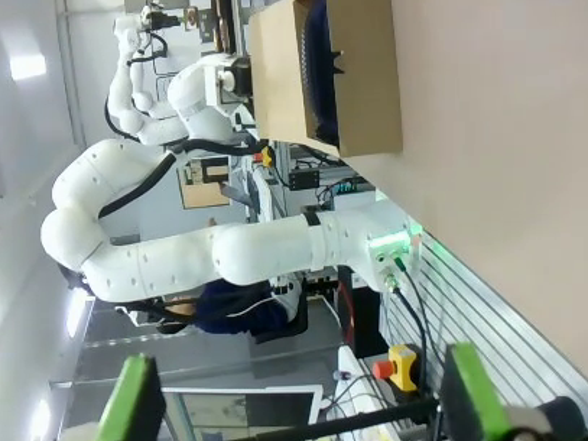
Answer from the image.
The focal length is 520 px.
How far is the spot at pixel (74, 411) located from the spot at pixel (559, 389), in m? It's about 4.15 metres.
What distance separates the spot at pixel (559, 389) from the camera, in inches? Maybe 23 inches.
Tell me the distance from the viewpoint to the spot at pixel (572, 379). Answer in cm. 55 centimetres.
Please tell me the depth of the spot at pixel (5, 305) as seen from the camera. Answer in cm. 311 centimetres.
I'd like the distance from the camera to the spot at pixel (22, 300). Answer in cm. It's about 353 centimetres away.
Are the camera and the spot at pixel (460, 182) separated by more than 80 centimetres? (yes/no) no
